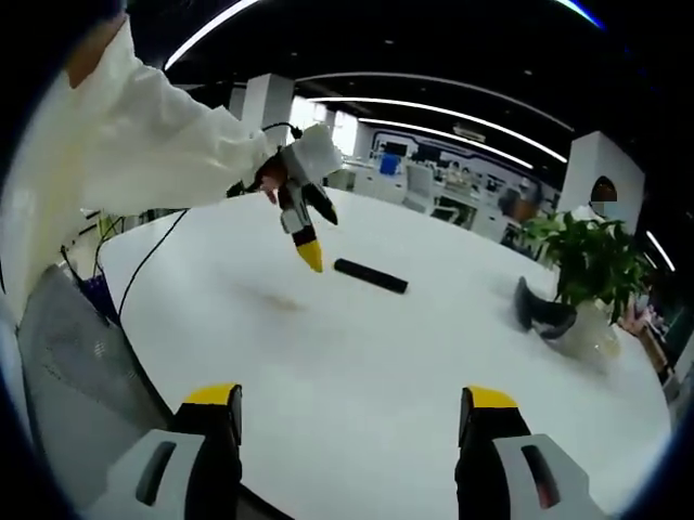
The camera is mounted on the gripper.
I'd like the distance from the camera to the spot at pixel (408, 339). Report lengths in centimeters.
31.9 centimeters.

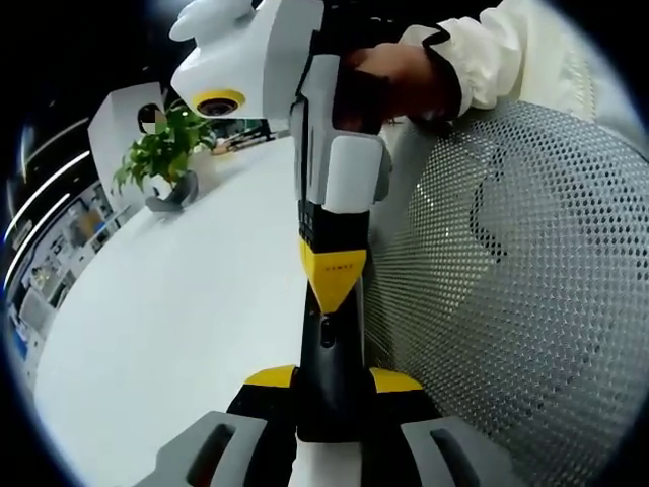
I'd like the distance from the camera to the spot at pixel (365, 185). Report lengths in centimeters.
7.6 centimeters.

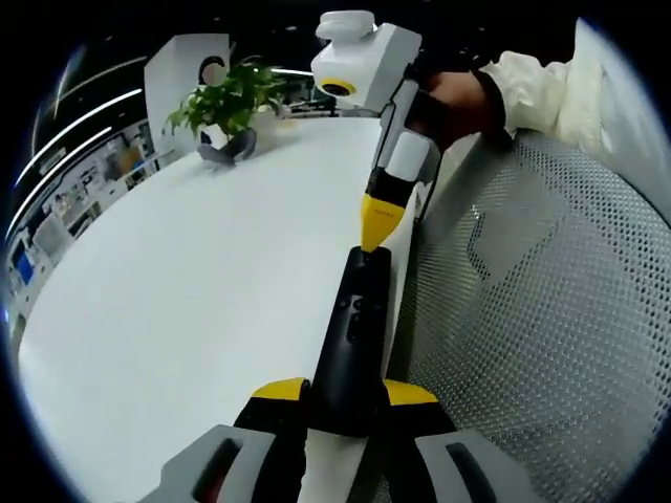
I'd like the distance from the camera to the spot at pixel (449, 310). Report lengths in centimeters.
15.9 centimeters.

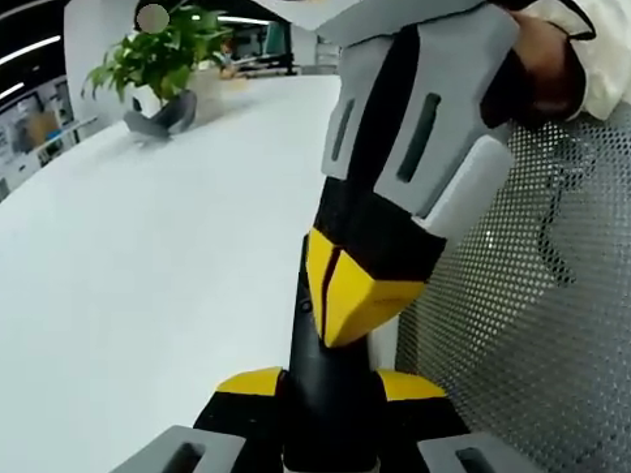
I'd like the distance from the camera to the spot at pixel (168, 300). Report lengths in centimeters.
16.7 centimeters.

